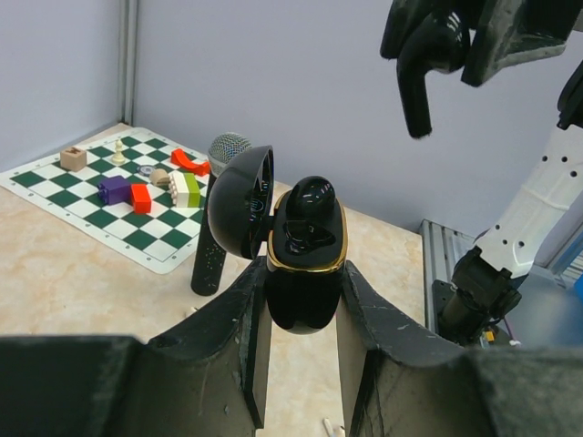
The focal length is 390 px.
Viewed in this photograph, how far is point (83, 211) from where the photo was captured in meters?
0.61

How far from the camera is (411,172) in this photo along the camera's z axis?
0.83m

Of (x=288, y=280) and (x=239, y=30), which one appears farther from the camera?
(x=239, y=30)

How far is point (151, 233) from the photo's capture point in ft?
2.02

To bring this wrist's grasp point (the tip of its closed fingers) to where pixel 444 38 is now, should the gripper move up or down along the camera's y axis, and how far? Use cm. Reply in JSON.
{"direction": "up", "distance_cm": 5.9}

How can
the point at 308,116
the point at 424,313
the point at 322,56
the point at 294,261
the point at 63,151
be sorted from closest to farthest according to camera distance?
the point at 294,261 → the point at 424,313 → the point at 63,151 → the point at 322,56 → the point at 308,116

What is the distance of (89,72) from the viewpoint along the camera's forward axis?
769 millimetres

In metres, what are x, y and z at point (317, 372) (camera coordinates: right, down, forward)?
(0.032, 0.192, 0.489)

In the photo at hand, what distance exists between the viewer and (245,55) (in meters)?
0.79

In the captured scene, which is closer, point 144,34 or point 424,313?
point 424,313

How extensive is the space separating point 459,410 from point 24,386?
0.04 meters

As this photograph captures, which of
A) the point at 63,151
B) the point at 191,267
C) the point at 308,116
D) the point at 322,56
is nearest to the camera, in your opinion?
the point at 191,267

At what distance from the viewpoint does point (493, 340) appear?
60.5 centimetres

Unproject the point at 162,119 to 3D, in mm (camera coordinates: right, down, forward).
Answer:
(-296, -227, 912)

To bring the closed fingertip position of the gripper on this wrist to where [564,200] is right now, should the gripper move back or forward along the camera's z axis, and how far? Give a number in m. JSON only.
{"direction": "forward", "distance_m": 0.302}

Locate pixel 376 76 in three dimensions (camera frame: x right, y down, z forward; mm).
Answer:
(163, -273, 749)

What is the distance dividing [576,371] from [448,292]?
27.47 inches

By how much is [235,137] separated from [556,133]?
0.36 meters

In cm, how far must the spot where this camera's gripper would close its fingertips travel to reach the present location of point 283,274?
4.2

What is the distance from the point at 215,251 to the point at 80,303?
17.2cm

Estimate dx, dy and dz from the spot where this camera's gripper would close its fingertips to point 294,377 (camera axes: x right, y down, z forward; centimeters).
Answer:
(0.0, 17.3, 32.7)

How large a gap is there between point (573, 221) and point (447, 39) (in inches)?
35.31

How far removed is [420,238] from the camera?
815 millimetres

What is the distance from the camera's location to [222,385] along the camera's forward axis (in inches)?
2.44

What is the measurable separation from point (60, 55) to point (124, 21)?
0.18 metres

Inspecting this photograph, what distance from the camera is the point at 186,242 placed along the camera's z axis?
0.62 meters

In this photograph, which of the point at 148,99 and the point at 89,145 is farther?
the point at 148,99
